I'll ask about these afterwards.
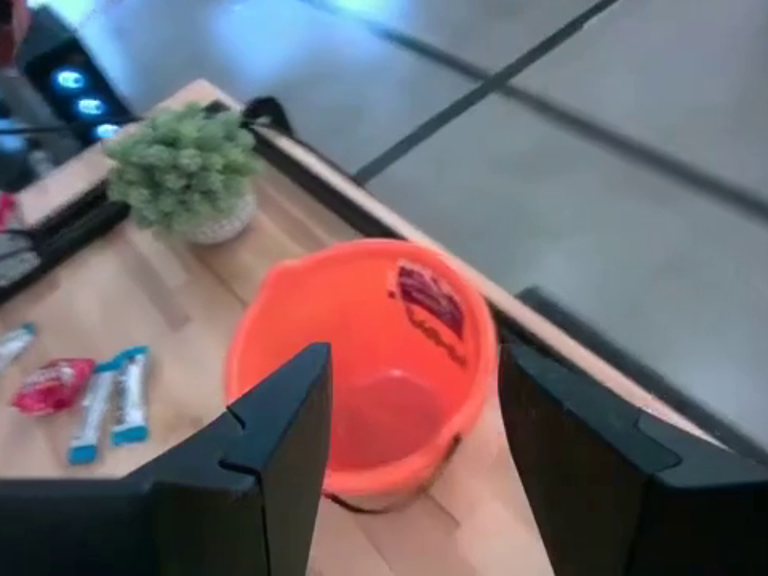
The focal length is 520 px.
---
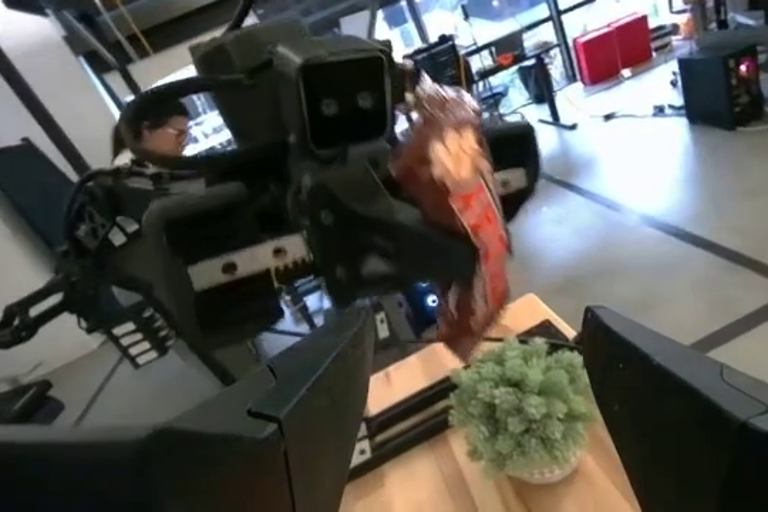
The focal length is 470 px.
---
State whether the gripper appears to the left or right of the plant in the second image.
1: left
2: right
1
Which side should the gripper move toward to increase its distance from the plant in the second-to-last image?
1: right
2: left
1
